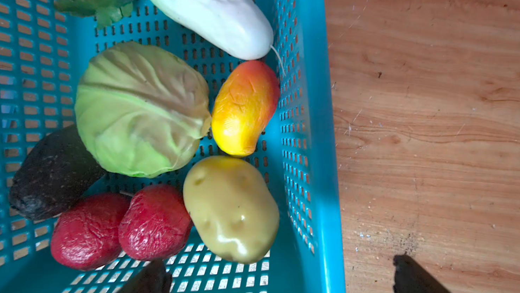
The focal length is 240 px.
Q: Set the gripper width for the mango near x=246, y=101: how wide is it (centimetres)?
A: 4.8 centimetres
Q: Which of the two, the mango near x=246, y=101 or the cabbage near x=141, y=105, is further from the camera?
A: the mango
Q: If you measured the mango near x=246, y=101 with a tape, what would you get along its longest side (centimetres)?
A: 7.8 centimetres
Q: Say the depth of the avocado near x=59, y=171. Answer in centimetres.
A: 18.1 centimetres
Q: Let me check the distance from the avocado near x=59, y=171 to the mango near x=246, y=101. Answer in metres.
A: 0.152 metres
